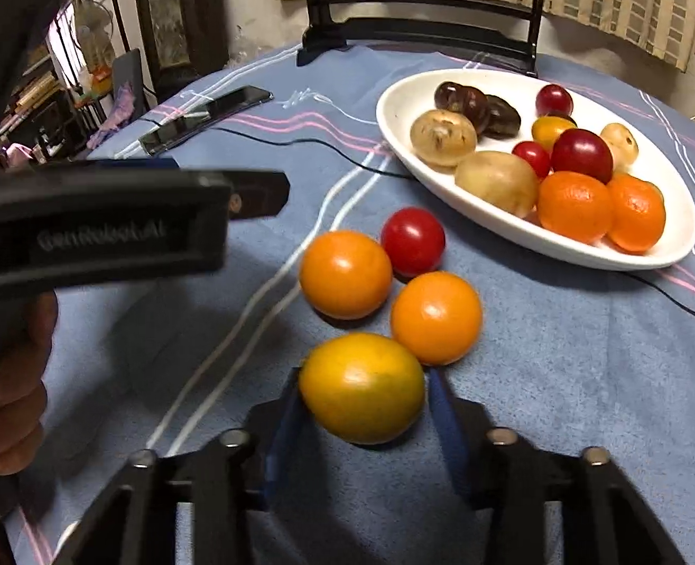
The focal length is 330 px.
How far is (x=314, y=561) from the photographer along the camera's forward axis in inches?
3.24

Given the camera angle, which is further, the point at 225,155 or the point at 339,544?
the point at 225,155

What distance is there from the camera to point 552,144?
0.171 m

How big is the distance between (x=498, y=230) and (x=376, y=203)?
75 millimetres

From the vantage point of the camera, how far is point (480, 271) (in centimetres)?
14.8

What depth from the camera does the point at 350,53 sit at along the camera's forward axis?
1.337 ft

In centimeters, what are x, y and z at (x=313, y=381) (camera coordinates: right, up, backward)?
(-1.1, -3.1, -10.0)

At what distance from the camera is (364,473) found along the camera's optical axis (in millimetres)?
102

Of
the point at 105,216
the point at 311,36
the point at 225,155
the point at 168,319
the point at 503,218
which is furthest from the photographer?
the point at 311,36

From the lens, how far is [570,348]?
117 mm

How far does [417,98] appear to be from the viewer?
238 mm

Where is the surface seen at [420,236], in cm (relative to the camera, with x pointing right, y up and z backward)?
(3.1, 2.0, -13.7)

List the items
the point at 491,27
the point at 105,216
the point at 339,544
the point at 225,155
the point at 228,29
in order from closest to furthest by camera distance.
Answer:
the point at 105,216 → the point at 339,544 → the point at 225,155 → the point at 491,27 → the point at 228,29

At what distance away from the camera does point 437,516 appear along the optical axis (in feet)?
0.289

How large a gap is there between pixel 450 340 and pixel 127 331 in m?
0.166

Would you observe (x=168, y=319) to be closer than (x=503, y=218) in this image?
No

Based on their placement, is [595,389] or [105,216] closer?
[105,216]

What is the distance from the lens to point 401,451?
0.345ft

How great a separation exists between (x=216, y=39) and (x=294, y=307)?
5.241 feet

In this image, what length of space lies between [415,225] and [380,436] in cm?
8.8

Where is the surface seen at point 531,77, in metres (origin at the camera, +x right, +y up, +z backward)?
(0.231, 0.269, -0.308)

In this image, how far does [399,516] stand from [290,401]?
5.6cm

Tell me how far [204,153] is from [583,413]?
0.323 metres
